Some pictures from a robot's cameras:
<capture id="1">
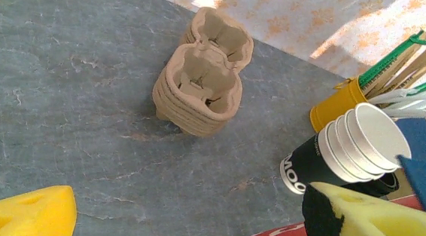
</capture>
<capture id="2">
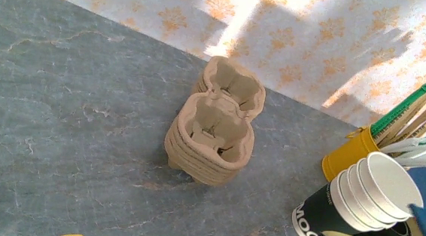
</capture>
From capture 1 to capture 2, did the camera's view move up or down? up
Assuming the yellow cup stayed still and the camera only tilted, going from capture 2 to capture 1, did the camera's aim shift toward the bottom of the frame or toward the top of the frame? toward the bottom of the frame
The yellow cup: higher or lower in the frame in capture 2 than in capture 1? lower
